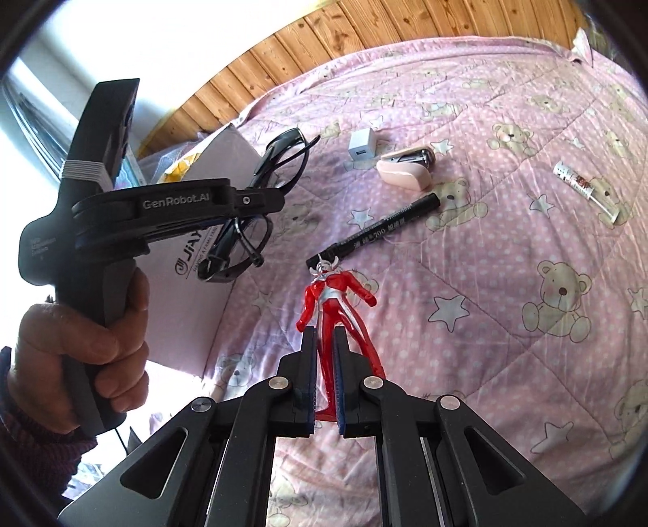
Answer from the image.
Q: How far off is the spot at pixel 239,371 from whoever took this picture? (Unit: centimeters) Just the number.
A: 22.0
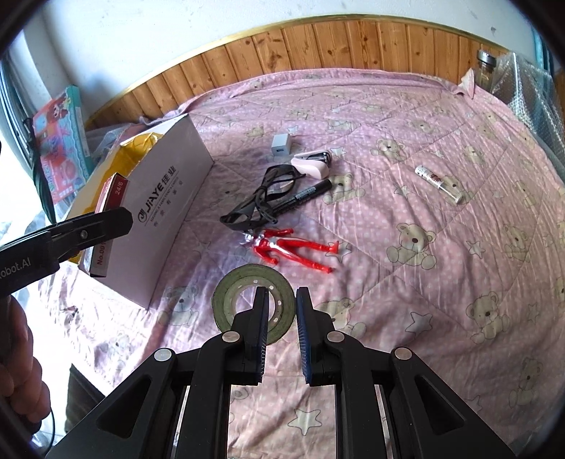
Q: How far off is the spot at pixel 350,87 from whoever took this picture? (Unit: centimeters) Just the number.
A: 52.0
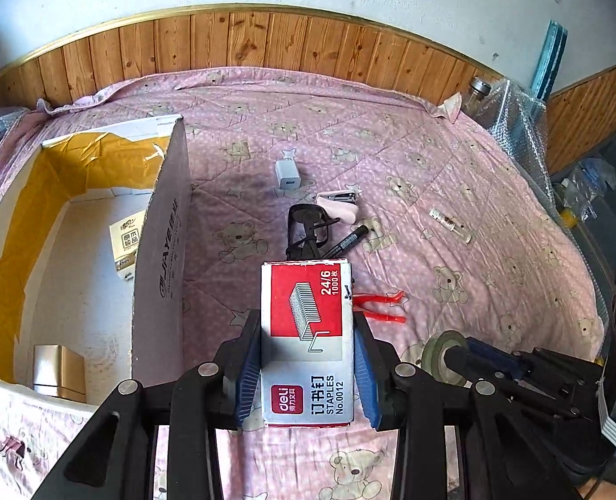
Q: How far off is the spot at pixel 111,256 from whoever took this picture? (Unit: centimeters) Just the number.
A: 27.5
